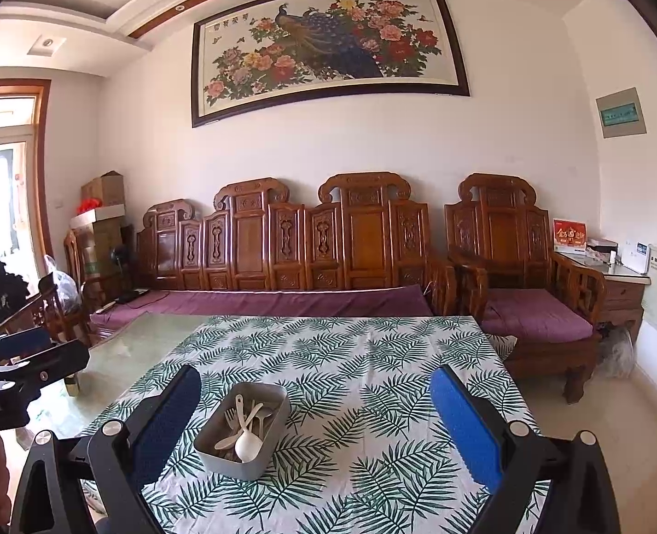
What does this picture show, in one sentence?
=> A living room with carved wooden seating and a large framed bird-and-flower picture on the wall, seen past two robot grippers reaching over a table that holds a grey container of utensils.
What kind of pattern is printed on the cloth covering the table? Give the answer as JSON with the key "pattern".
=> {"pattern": "green leaves on white"}
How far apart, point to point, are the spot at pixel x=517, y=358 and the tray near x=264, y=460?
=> 985 mm
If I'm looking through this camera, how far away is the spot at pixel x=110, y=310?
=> 1419 mm
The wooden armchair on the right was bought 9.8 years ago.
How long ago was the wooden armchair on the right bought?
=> It was bought 9.8 years ago.
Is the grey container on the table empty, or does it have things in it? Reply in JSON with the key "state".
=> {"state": "has things in it"}
